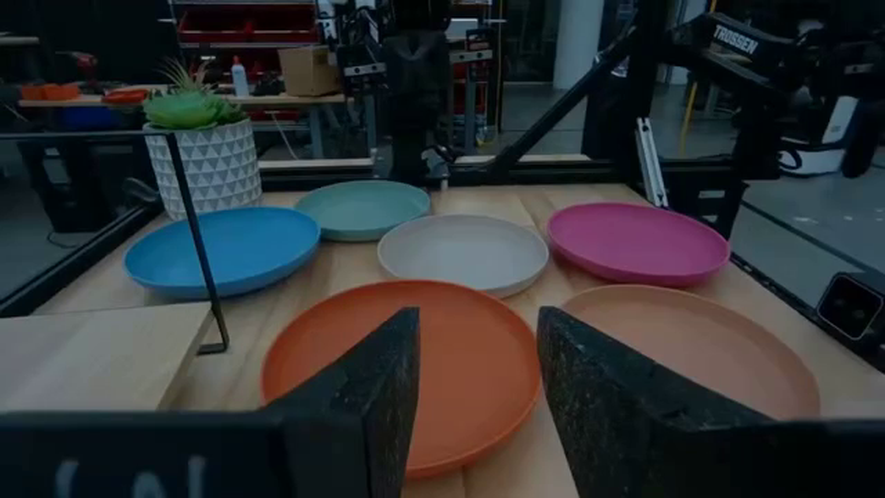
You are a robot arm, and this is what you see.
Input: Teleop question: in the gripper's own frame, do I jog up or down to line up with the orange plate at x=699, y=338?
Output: down
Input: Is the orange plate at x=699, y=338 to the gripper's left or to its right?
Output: right
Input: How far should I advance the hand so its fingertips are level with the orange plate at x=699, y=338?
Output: about 23.5 cm
